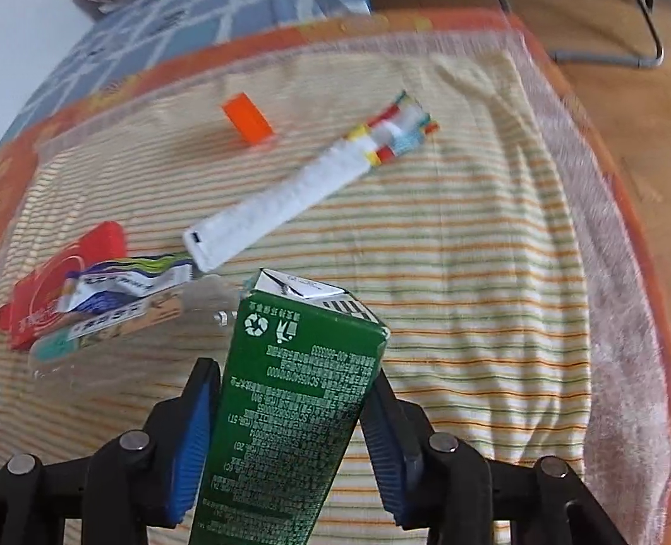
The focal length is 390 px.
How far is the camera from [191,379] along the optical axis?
0.098 metres

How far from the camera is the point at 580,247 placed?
0.224 meters

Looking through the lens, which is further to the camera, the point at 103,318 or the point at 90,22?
the point at 90,22

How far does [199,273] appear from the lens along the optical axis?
26.4cm

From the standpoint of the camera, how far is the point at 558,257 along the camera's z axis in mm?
224

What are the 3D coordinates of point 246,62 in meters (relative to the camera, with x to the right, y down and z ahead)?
(-0.096, -0.242, 0.390)

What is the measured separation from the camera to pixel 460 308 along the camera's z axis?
22.4 cm

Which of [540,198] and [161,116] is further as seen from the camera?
[161,116]

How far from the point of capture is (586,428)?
0.554 ft

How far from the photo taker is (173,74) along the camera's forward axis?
0.459m

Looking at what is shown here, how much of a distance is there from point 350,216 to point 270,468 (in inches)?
7.60

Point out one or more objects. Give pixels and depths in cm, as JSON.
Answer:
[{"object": "green milk carton", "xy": [292, 420], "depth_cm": 9.9}, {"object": "long white wrapper", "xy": [297, 199], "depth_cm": 26.9}]

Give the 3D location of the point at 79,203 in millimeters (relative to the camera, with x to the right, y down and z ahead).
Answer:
(-275, -76, 350)

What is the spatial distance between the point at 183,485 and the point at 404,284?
18.7 cm

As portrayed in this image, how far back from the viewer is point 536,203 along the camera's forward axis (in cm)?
24.3

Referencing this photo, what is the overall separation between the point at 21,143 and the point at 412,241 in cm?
77.0

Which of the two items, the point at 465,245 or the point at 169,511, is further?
the point at 465,245

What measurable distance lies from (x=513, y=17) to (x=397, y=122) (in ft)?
1.031
